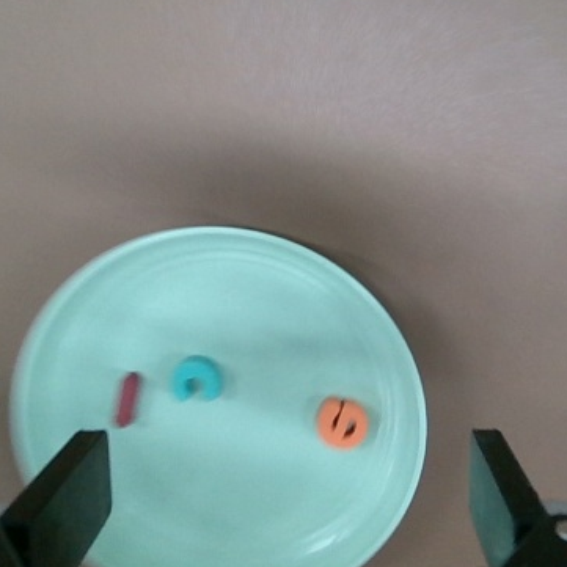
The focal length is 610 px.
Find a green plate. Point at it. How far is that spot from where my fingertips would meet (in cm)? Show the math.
Where the fingertips would meet: pixel (291, 442), depth ≈ 16.4 cm
Green plate: pixel (233, 489), depth ≈ 32.0 cm
Ahead = object depth - fingertip depth = 32.0 - 16.4 = 15.6 cm
Right of the fingertips ≈ -4.1 cm
Down from the fingertips ≈ 8.4 cm
Straight-line distance = √(ahead² + right² + down²) = √(15.6² + (-4.1)² + 8.4²) = 18.2 cm
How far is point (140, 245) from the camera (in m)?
0.28
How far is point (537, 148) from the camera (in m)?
0.29
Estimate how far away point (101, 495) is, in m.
0.14
